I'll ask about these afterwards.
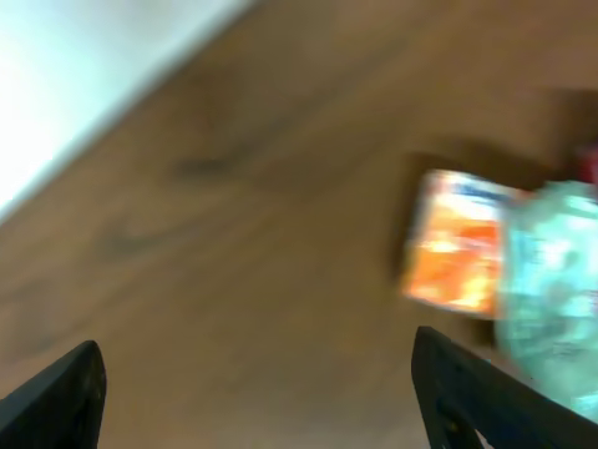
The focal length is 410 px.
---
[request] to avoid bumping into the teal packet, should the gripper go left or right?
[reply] left
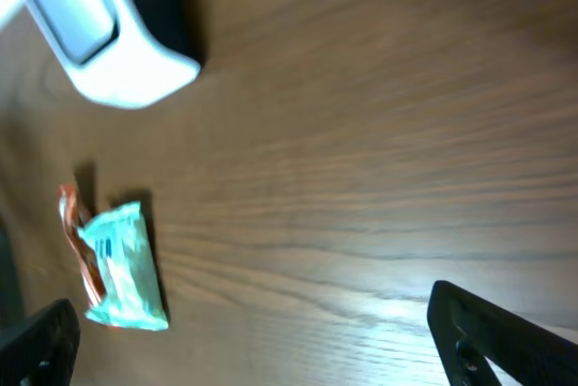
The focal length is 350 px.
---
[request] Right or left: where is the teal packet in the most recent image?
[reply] left
